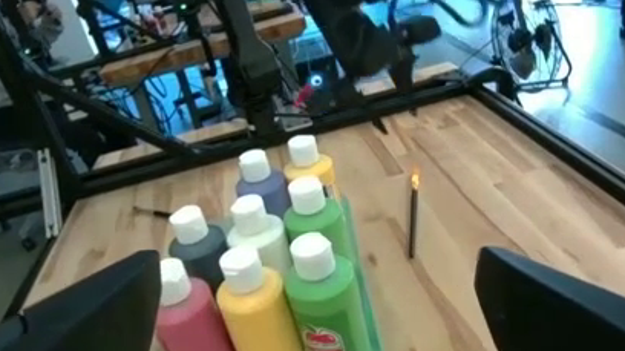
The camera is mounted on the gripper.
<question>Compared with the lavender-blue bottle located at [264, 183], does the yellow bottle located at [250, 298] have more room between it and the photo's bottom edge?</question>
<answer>No.</answer>
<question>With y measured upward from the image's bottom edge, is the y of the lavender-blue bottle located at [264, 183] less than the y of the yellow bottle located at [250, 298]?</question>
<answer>No.</answer>
